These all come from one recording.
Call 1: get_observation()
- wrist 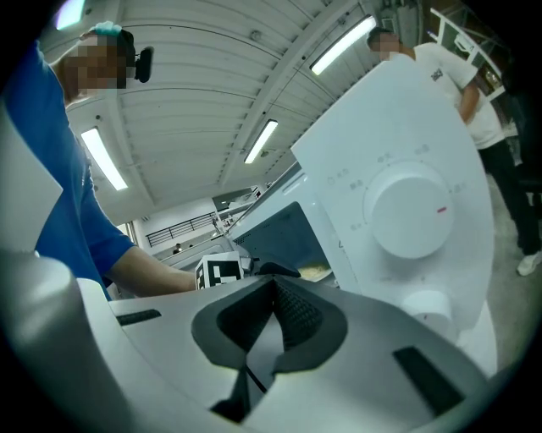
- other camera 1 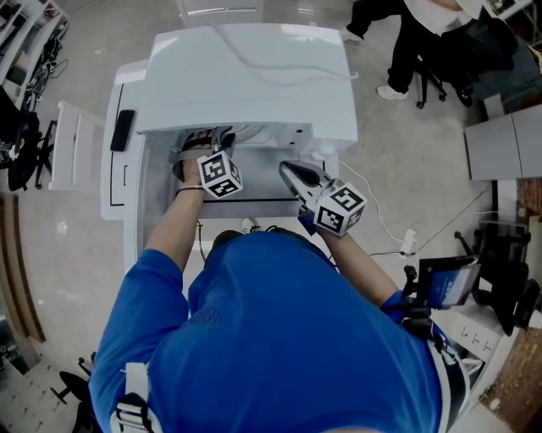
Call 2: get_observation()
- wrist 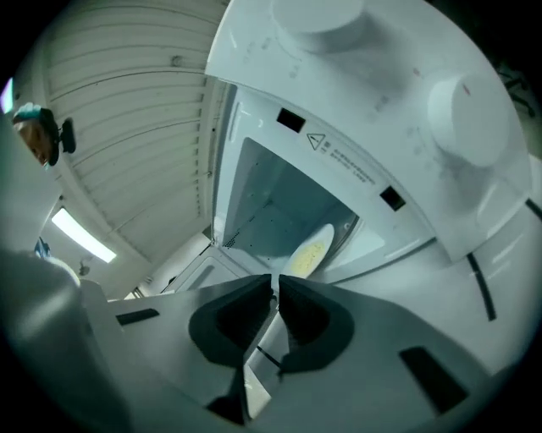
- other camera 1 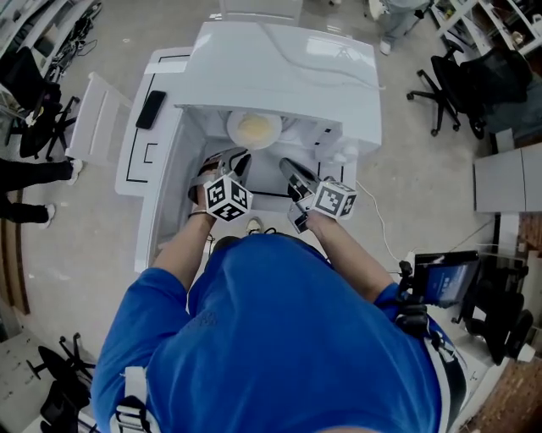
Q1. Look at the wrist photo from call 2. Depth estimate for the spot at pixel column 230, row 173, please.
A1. about 0.15 metres

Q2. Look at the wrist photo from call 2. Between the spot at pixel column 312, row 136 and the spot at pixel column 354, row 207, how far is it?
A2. about 0.07 metres

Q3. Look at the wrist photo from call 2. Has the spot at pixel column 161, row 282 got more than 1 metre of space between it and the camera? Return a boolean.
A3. true

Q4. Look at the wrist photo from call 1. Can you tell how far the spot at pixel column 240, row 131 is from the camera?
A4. about 2.16 metres

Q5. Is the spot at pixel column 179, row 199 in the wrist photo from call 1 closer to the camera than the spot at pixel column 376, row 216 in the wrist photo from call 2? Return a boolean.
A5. false

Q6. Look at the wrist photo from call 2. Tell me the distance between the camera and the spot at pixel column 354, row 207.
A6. about 0.10 metres

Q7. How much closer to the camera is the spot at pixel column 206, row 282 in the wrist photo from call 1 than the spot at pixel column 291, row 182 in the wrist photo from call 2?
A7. 0.25 metres

